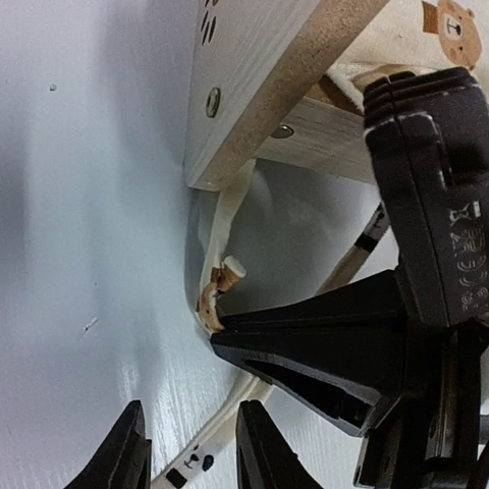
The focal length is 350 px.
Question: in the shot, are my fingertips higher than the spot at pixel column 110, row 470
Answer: Yes

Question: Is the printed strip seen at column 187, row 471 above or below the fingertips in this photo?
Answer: Below

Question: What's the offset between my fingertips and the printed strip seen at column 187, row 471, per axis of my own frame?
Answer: Left 0.4 cm; down 6.7 cm; forward 1.5 cm

